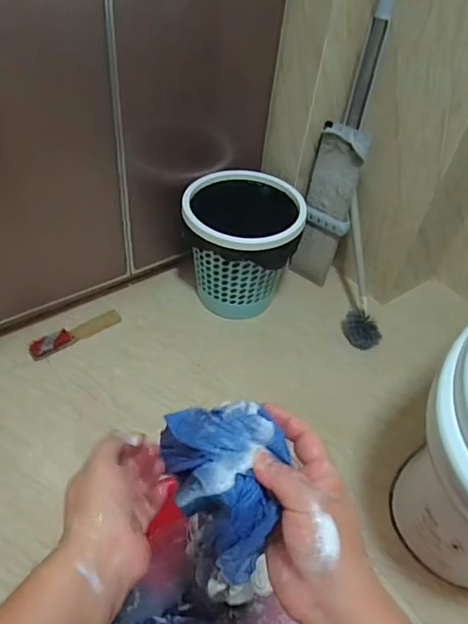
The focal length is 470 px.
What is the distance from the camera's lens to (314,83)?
3.132 feet

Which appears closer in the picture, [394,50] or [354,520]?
[354,520]

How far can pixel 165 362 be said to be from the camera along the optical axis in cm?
104.4

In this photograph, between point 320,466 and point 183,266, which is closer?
point 320,466

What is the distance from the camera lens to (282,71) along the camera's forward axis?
1019 mm

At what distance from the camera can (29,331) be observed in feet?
3.457

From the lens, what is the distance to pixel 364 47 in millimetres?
940

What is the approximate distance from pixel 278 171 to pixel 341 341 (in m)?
0.437

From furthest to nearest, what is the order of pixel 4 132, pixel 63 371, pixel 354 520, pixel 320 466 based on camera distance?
pixel 63 371 → pixel 4 132 → pixel 320 466 → pixel 354 520

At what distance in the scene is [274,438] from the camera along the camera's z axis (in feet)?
1.149

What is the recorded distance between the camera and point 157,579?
71.3cm

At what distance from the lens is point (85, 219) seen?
105.3 centimetres

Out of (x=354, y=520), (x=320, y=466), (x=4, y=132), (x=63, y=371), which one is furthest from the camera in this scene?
(x=63, y=371)

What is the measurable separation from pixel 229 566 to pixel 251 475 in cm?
8.8

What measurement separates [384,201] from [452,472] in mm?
712

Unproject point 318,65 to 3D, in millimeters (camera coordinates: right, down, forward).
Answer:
(169, -494, 935)

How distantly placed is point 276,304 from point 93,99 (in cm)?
61.0

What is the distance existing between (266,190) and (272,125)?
15.9cm

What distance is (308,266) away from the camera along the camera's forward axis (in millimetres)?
1209

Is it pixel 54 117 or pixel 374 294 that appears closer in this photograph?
pixel 54 117

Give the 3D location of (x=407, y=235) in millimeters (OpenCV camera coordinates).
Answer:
(392, -172, 1054)

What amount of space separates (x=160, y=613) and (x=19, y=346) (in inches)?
24.69

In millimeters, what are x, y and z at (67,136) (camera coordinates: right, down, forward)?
(-343, -361, 962)
